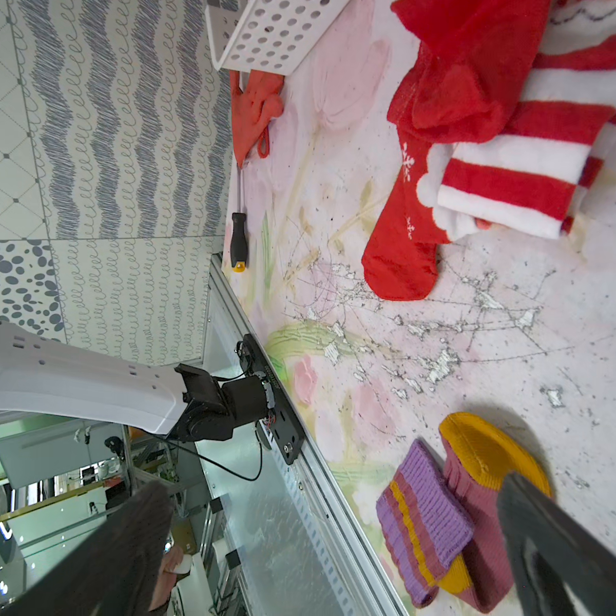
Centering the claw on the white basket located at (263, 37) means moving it 6.3 cm left and 14.9 cm up.
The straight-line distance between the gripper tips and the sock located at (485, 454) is 17.2 cm.
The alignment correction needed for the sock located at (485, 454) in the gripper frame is 10.2 cm right and 9.7 cm down.
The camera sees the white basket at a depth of 31.6 cm.
